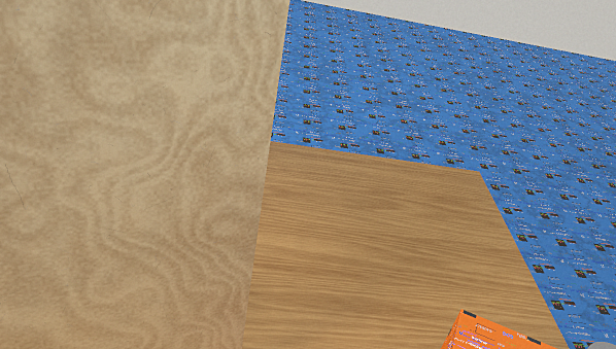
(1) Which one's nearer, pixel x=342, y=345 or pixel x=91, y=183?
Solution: pixel x=91, y=183
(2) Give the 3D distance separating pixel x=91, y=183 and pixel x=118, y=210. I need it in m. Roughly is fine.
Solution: 0.03
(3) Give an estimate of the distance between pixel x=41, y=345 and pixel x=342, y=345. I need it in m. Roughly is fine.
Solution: 0.33
